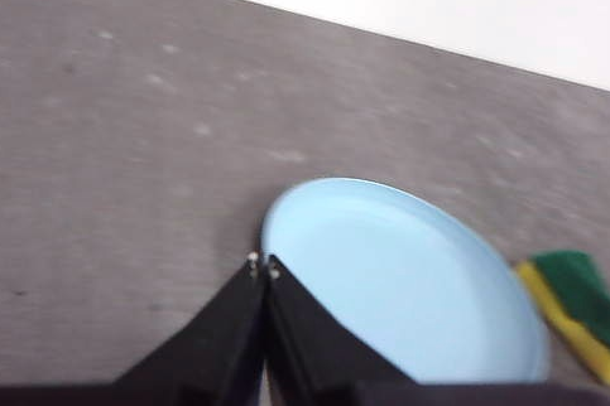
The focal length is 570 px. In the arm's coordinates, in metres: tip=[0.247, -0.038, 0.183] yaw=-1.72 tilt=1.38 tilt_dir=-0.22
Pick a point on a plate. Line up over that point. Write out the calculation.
Plate: at (403, 289)
Going straight down, the gripper lands: below the picture
Error right in the picture ≈ 0.159 m
Error up in the picture ≈ 0.208 m
Picture right, in the arm's axes = (cos(yaw), sin(yaw)) = (cos(-1.72), sin(-1.72)) = (-0.149, -0.989)
Picture up, in the arm's axes = (-sin(yaw), cos(yaw)) = (0.989, -0.149)
Move = error right × picture right + error up × picture up = 0.159 × (-0.149, -0.989) + 0.208 × (0.989, -0.149) = (0.182, -0.188) m
Target = tip + move = (0.247, -0.038) + (0.182, -0.188) = (0.429, -0.226) m
Distance to move = √(0.182² + (-0.188)²) = 0.262 m
Lined up before moving (within 0.02 m)? 0.262 ≥ 0.02, so no
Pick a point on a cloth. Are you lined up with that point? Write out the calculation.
Cloth: at (594, 313)
Going straight down, the gripper lands: below the picture
Error right in the picture ≈ 0.308 m
Error up in the picture ≈ 0.212 m
Picture right, in the arm's axes = (cos(yaw), sin(yaw)) = (cos(-1.72), sin(-1.72)) = (-0.149, -0.989)
Picture up, in the arm's axes = (-sin(yaw), cos(yaw)) = (0.989, -0.149)
Move = error right × picture right + error up × picture up = 0.308 × (-0.149, -0.989) + 0.212 × (0.989, -0.149) = (0.164, -0.336) m
Target = tip + move = (0.247, -0.038) + (0.164, -0.336) = (0.411, -0.374) m
Distance to move = √(0.164² + (-0.336)²) = 0.374 m
Lined up (within 0.02 m)? 0.374 ≥ 0.02, so no
